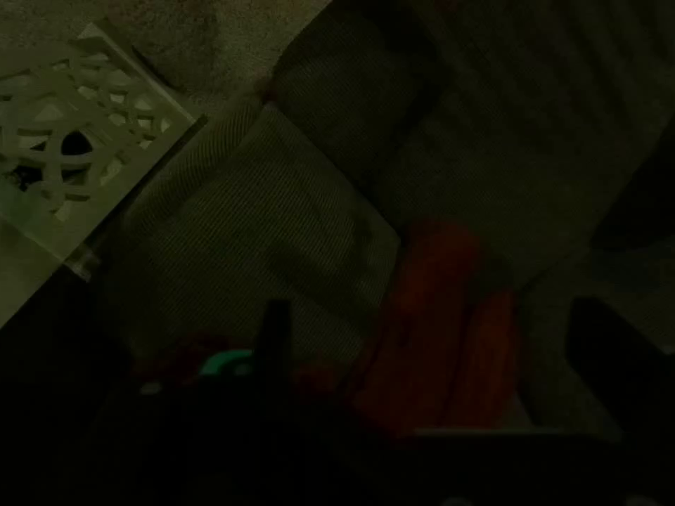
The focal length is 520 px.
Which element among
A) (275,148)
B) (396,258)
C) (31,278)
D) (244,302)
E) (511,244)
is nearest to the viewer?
(31,278)

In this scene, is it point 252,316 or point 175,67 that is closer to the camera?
point 252,316

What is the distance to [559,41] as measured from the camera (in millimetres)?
747

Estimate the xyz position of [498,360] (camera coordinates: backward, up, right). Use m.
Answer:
(-0.753, -0.157, 0.235)

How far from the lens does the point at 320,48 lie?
0.752 metres

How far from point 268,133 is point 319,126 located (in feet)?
0.319

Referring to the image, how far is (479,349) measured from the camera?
29.76 inches

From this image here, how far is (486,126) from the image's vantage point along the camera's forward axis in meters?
0.798

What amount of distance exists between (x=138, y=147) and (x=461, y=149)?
0.512m

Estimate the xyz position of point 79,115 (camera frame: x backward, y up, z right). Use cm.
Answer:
(-75.5, 20.1, -37.8)

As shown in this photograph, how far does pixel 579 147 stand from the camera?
824 millimetres

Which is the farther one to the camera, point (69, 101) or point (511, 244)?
point (511, 244)

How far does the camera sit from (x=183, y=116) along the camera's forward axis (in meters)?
1.048

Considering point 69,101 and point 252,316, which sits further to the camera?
point 69,101

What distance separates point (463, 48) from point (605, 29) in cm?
20.7

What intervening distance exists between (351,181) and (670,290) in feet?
1.610

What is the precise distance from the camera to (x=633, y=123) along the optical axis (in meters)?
0.810

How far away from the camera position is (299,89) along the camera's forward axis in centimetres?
76.6

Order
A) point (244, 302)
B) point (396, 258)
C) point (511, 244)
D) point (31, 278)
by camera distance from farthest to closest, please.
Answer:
1. point (511, 244)
2. point (396, 258)
3. point (244, 302)
4. point (31, 278)

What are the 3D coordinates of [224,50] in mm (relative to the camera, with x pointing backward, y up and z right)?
(-1128, 443, -246)

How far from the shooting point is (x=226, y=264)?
62.2cm

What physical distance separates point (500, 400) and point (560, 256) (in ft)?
1.012

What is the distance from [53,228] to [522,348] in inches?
27.38
